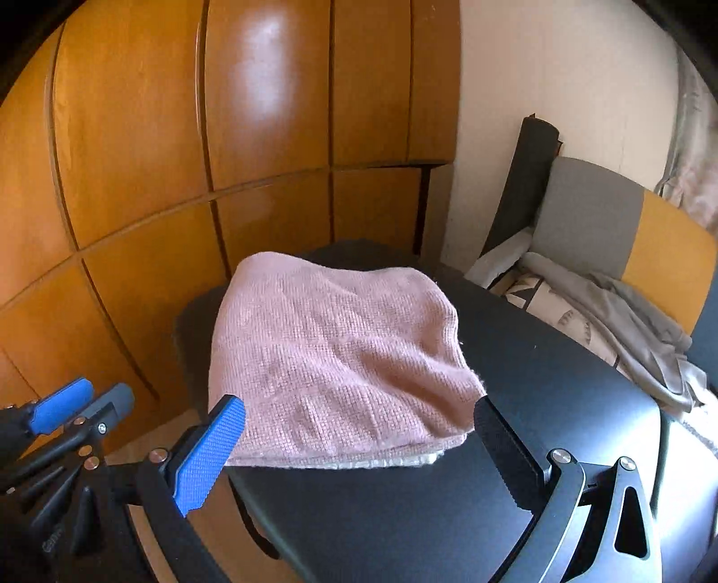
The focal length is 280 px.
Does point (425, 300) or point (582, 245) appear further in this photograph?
point (582, 245)

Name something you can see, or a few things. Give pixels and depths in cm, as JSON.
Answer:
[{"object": "pink cloth", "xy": [332, 354], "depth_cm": 27.3}]

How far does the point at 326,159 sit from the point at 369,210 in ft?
0.963

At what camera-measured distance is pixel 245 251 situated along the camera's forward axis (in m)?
0.778

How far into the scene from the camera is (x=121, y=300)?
0.558m

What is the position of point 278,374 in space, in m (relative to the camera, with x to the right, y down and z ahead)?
(-0.074, 0.058, 0.247)

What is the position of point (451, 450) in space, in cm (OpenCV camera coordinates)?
(11.6, 16.8, 29.4)

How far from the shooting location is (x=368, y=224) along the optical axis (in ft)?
3.500

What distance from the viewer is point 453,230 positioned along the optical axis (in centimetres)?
145.6

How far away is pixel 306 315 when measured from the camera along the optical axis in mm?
296

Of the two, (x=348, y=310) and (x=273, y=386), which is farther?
(x=348, y=310)

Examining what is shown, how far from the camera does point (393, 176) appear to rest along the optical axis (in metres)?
1.012

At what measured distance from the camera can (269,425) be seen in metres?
0.219

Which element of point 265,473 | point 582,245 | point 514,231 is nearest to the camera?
point 265,473

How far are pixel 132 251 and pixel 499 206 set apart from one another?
135.8 centimetres

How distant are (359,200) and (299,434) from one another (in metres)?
0.915

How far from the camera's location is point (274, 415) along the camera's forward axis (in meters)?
0.224

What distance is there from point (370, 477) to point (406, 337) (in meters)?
0.163
